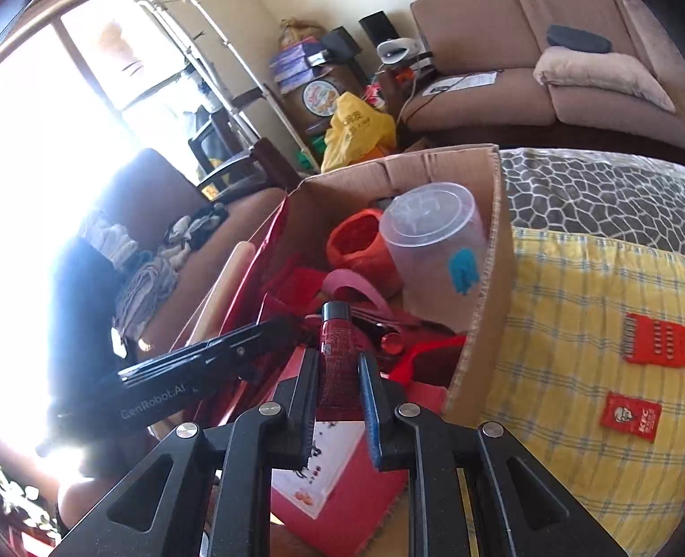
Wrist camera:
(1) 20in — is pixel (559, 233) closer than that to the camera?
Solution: Yep.
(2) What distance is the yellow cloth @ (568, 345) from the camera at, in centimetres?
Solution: 18.1
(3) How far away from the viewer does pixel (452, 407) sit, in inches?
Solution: 3.6
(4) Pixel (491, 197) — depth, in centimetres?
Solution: 22.2
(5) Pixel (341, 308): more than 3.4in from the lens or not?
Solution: Yep.
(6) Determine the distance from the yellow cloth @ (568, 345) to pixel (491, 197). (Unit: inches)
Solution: 6.1
